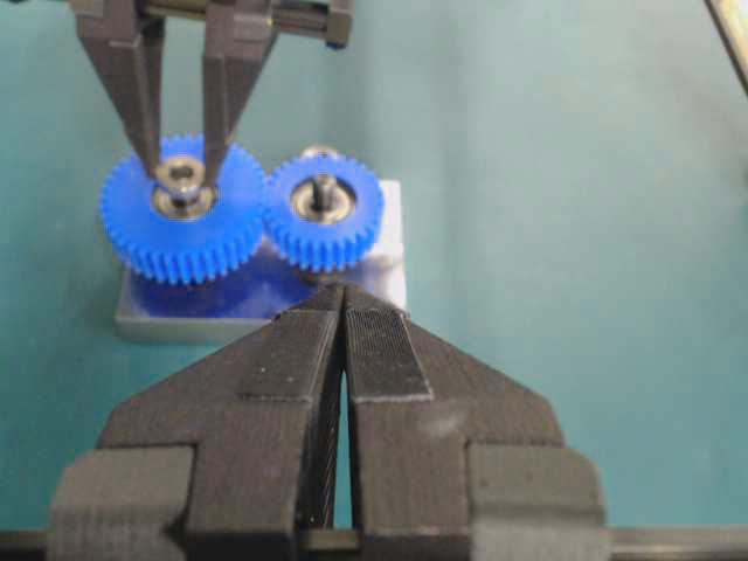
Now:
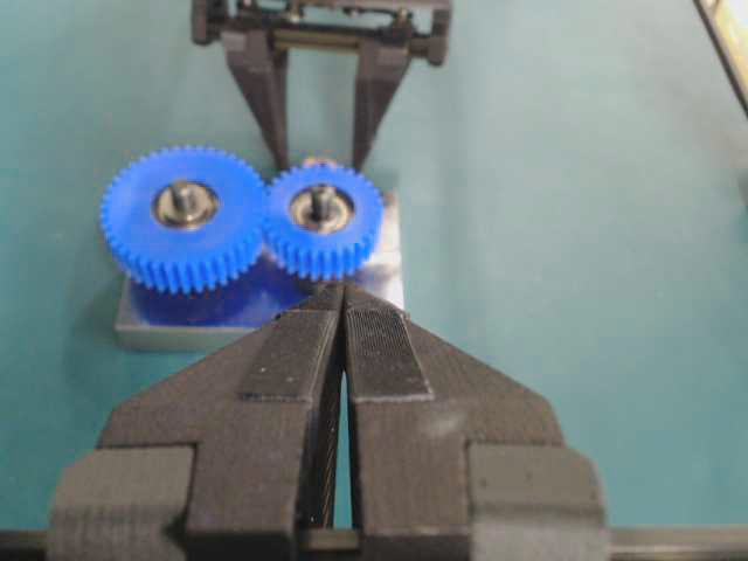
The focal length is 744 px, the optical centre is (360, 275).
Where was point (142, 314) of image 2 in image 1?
[142, 306]
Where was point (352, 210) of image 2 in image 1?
[354, 201]
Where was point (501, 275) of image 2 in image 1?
[505, 266]
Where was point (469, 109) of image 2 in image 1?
[472, 98]
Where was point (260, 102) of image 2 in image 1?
moved
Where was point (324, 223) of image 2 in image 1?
[325, 214]
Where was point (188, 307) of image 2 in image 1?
[189, 299]
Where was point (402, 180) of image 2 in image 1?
[404, 170]
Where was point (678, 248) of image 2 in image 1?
[683, 239]
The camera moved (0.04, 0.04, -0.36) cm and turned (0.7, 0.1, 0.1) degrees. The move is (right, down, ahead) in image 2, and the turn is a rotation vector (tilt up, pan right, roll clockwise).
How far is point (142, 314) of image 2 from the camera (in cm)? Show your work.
Same point in image 1: (142, 306)
Lens distortion: small
Corrected for the turn = (142, 306) rotated by (-0.7, -0.1, -0.1) degrees = (141, 316)
Parallax in y = 316 - 314 = 2 px, too small to triangulate
Depth ≈ 38.1 cm
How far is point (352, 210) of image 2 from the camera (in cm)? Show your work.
Same point in image 1: (354, 201)
Lens distortion: small
Corrected for the turn = (354, 201) rotated by (-0.7, -0.1, -0.1) degrees = (353, 210)
Parallax in x = 353 - 352 = 1 px, too small to triangulate
Depth ≈ 38.0 cm
